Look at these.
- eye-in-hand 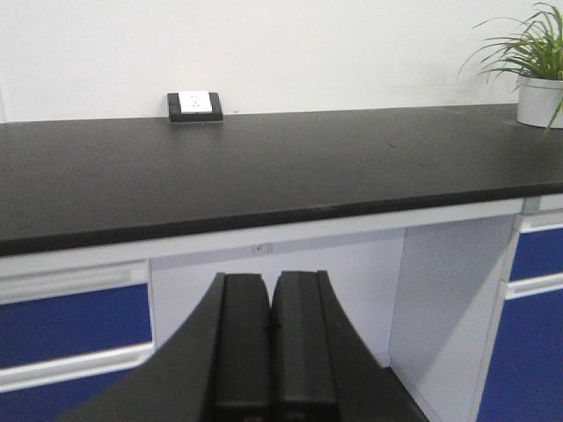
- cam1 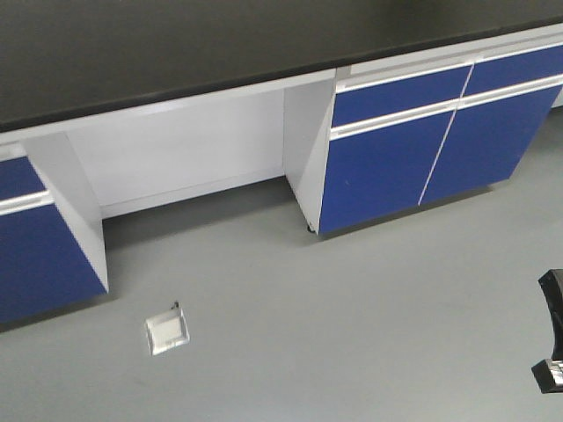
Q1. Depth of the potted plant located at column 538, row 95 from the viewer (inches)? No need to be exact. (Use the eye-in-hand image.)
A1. 46 inches

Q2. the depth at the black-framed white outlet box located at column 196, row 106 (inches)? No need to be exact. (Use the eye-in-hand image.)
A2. 47 inches

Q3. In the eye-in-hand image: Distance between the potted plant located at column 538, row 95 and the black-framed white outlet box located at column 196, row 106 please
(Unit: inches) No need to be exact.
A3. 37 inches

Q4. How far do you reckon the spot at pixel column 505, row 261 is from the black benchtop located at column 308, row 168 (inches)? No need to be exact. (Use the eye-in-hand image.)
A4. 17 inches

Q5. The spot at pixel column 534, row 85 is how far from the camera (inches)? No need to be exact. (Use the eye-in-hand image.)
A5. 46 inches

